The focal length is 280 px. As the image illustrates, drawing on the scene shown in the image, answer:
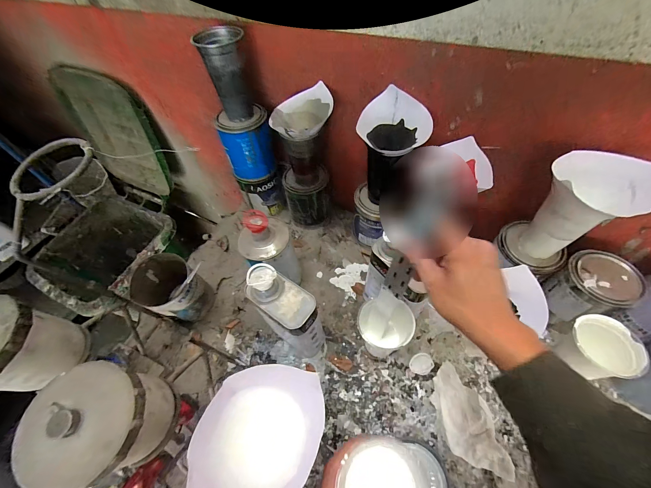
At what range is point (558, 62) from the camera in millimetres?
346

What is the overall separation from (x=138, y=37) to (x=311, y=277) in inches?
24.87

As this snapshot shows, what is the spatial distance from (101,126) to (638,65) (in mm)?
1248

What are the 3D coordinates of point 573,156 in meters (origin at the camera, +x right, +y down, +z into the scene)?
(0.341, -0.121, 0.383)

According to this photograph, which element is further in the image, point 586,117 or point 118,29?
point 118,29

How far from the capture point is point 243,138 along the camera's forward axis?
0.541m

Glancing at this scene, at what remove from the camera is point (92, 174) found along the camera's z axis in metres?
1.188

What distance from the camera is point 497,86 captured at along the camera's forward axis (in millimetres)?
396

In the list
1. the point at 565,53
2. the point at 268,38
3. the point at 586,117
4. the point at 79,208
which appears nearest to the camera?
the point at 565,53

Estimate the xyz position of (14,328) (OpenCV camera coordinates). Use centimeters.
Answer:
(-33.5, 9.1, 30.0)

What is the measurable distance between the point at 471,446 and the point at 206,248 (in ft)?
2.152

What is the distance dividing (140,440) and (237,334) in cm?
31.1

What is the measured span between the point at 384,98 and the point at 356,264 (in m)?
0.346

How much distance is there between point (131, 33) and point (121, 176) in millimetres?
562

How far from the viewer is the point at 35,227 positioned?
0.992 m

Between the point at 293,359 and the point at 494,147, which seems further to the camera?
the point at 293,359

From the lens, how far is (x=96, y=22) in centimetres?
59.2

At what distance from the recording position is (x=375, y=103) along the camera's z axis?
18.12 inches

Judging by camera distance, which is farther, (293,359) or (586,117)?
(293,359)

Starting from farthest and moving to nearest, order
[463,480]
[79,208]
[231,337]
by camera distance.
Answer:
[79,208], [231,337], [463,480]

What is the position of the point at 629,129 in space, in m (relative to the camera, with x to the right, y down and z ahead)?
(0.404, -0.152, 0.370)

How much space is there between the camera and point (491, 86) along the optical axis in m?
0.398

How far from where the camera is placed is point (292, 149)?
52.4cm
